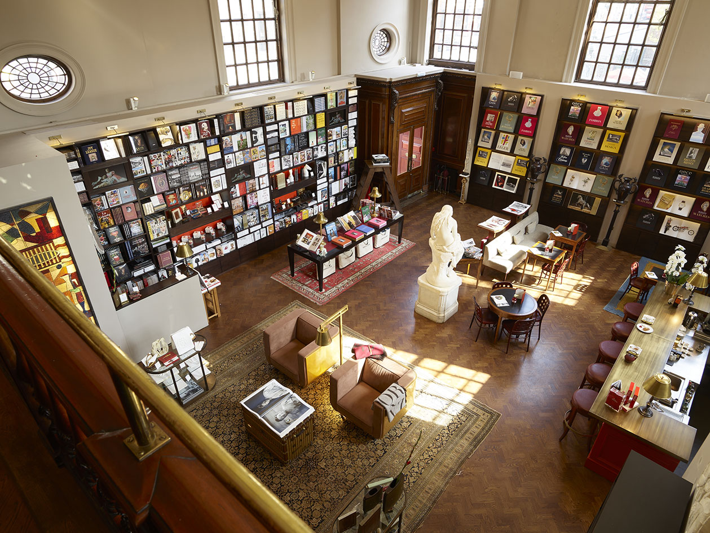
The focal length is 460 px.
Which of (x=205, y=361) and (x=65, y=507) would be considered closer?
(x=65, y=507)

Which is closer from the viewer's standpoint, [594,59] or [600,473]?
[600,473]

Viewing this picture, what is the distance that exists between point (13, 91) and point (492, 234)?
882 centimetres

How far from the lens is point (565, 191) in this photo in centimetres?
1093

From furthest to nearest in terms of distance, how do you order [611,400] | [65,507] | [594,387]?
[594,387]
[611,400]
[65,507]

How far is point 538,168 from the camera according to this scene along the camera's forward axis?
1089 centimetres

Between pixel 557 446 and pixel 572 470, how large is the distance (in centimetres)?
35

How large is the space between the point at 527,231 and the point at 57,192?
356 inches

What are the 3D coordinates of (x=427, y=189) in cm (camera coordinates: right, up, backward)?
(210, 224, -1323)

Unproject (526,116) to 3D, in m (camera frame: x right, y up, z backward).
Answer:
(4.13, 3.60, -10.97)

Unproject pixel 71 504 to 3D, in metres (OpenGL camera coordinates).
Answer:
(-0.90, -0.76, -1.45)

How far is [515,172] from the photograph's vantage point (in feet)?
37.9

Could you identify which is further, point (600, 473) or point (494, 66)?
point (494, 66)

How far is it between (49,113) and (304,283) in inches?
195

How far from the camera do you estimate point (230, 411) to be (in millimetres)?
6348

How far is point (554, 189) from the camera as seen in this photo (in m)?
11.1

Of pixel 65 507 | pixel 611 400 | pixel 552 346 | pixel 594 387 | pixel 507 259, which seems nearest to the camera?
pixel 65 507

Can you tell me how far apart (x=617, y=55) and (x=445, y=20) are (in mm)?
4286

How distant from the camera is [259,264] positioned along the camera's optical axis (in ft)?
32.1

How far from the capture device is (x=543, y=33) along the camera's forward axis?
1023cm

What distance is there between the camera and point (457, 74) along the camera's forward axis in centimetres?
1170

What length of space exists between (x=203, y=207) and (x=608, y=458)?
7634mm

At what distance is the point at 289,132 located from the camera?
9492mm
